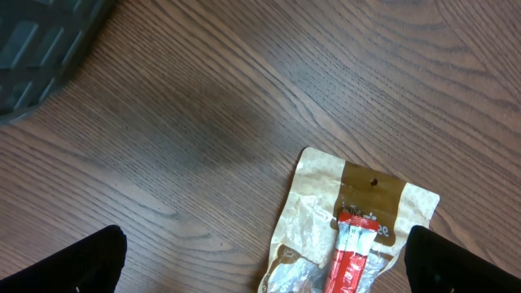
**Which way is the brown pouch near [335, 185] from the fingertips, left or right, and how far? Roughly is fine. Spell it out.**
seven centimetres to the right

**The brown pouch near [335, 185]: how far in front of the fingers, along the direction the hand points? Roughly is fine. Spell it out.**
fourteen centimetres

